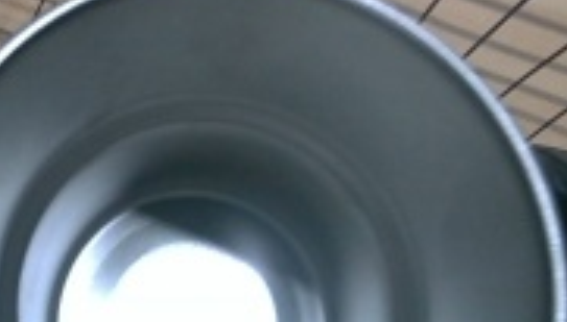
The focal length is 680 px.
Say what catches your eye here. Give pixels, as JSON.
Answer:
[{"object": "steel cup", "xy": [230, 245]}]

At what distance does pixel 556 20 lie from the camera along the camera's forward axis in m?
0.209

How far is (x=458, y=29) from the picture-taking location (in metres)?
0.203

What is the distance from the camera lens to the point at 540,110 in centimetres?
19.9

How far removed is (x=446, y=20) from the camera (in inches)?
8.00

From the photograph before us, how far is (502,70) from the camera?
20.1 centimetres
